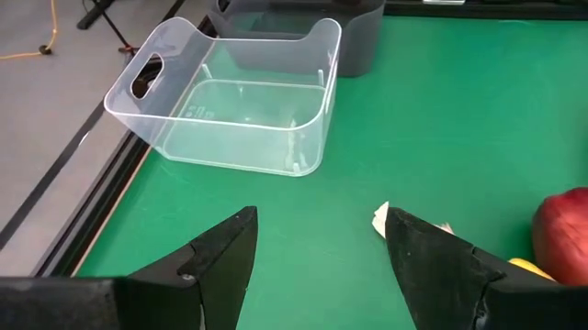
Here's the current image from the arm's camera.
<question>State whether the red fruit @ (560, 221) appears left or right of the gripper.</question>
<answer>Right</answer>
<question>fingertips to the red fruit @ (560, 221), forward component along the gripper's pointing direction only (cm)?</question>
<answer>7.2 centimeters</answer>
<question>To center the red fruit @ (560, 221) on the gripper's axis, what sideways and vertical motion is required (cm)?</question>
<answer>Right by 16.2 centimeters; down by 4.3 centimeters</answer>
